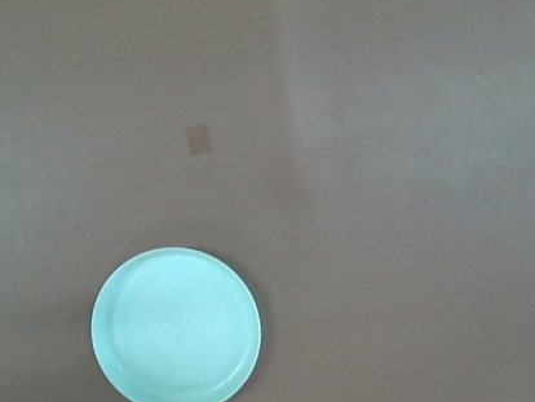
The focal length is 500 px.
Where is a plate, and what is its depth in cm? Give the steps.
Position in the image: (175, 326)
Endpoints: (92, 330), (260, 330)
Size in pixels = 260 - 92 = 168 px
Actual size: about 18.5 cm
Distance = focal length * actual size / size in pixels = 500 * 18.5 / 168 = 55.1 cm
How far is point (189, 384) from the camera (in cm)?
56.5
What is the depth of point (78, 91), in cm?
53.2
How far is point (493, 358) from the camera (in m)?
0.55
